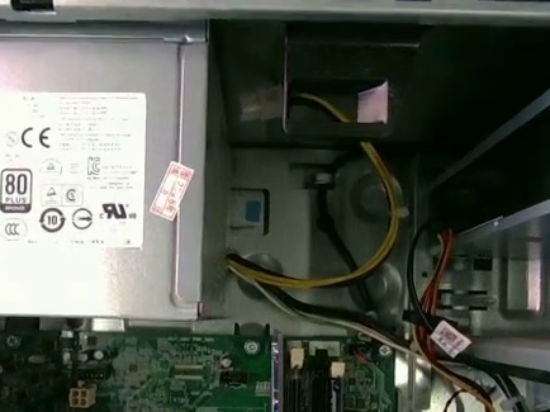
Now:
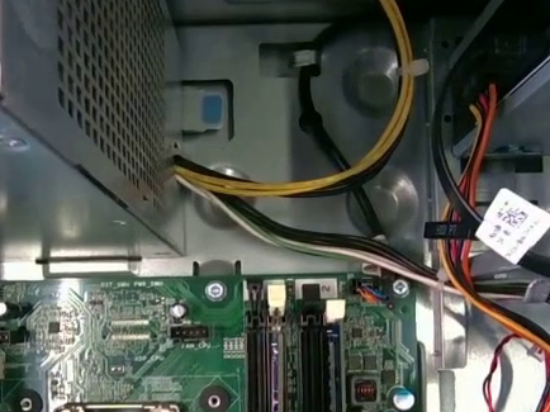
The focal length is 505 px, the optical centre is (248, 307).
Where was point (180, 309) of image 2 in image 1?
[228, 362]
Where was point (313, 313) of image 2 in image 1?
[322, 369]
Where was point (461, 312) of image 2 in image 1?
[428, 368]
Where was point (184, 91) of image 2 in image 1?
[233, 196]
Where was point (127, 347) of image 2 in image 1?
[186, 385]
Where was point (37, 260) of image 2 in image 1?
[121, 318]
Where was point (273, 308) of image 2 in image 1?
[294, 365]
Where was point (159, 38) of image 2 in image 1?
[226, 181]
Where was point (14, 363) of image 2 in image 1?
[102, 392]
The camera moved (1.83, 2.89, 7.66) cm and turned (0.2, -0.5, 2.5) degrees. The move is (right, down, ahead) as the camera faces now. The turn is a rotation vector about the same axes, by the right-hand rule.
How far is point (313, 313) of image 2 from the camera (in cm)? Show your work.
Same point in image 1: (322, 369)
Lens distortion: small
Corrected for the turn = (322, 369) rotated by (-0.2, 0.5, -2.5) degrees = (329, 367)
Disparity in y = 367 - 313 = 54 px
Pixels from centre = 367 - 307 = 60 px
Depth = (focal length * move down - pixels from centre * move ahead) / disparity = (505 * 2.89 - 60 * 7.66) / 54 = (1459.45 - 459.6) / 54 = 999.85 / 54 = 18.5 cm
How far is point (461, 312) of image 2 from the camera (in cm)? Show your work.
Same point in image 1: (428, 368)
Lens distortion: small
Corrected for the turn = (428, 368) rotated by (-0.2, 0.5, -2.5) degrees = (436, 362)
Disparity in y = 362 - 312 = 50 px
Pixels from centre = 362 - 307 = 55 px
Depth = (focal length * move down - pixels from centre * move ahead) / disparity = (505 * 2.89 - 55 * 7.66) / 50 = (1459.45 - 421.3) / 50 = 1038.15 / 50 = 20.8 cm
